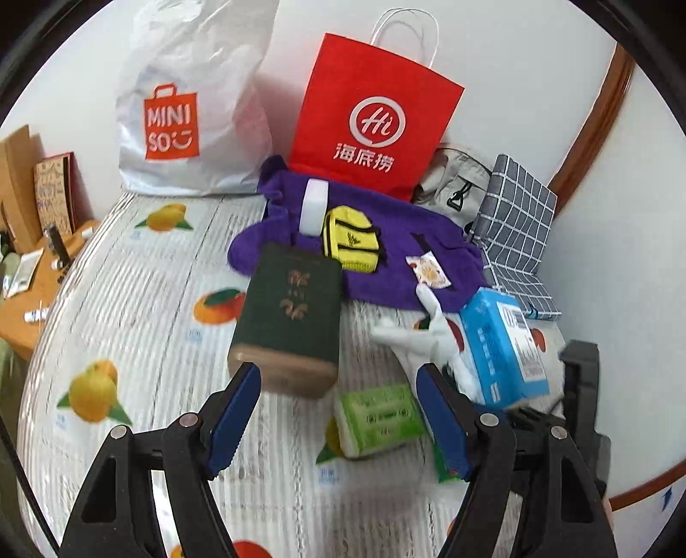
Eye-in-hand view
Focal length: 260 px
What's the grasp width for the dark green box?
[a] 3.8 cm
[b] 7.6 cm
b
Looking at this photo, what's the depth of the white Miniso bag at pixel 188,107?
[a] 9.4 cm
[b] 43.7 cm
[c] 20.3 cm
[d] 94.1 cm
c
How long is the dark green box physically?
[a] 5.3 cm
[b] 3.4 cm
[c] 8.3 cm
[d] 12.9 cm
d
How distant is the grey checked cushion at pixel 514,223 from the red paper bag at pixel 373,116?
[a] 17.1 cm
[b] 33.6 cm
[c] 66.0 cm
b
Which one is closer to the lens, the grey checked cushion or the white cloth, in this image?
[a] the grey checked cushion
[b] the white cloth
b
